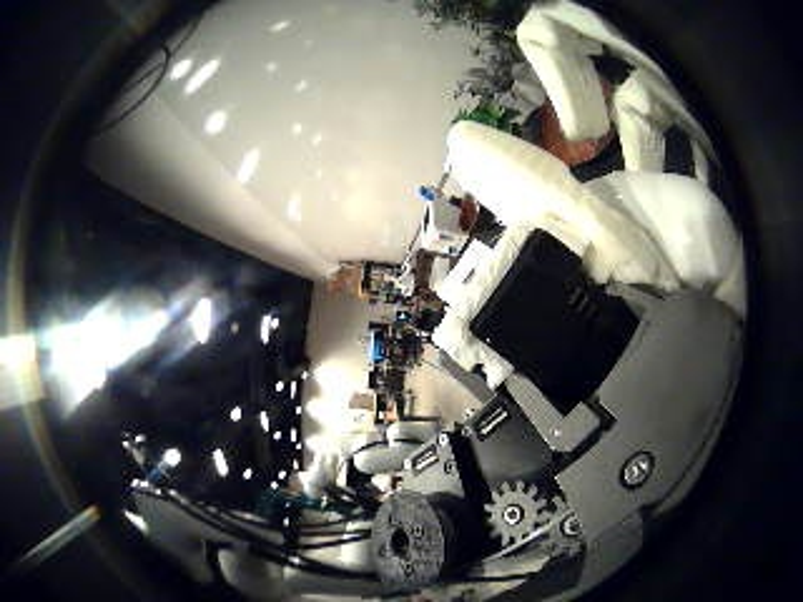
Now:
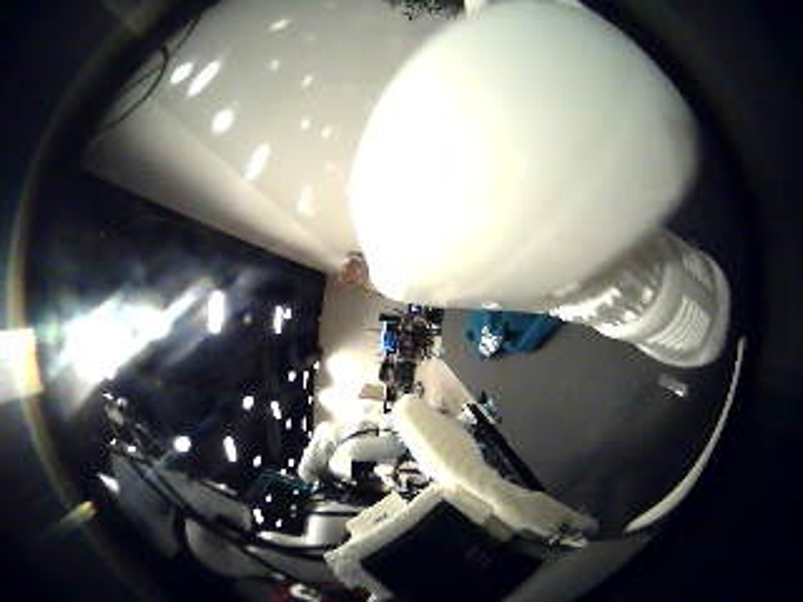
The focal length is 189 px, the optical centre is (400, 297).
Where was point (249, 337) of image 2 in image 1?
[237, 345]
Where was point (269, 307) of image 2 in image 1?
[257, 315]
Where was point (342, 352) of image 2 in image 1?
[330, 361]
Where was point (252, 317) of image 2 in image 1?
[239, 325]
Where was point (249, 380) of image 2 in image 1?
[235, 390]
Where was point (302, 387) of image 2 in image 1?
[290, 397]
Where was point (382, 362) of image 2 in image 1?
[371, 371]
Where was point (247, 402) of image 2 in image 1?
[234, 413]
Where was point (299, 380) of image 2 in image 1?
[287, 390]
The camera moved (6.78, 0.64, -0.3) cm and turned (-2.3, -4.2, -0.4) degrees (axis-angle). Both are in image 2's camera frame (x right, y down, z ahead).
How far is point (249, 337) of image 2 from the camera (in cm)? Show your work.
In image 1: (237, 345)
Lens distortion: too large to triangulate
Depth by eye ≈ 312.4 cm
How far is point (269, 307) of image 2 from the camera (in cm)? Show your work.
In image 1: (257, 315)
Lens distortion: too large to triangulate
Depth by eye ≈ 367.7 cm
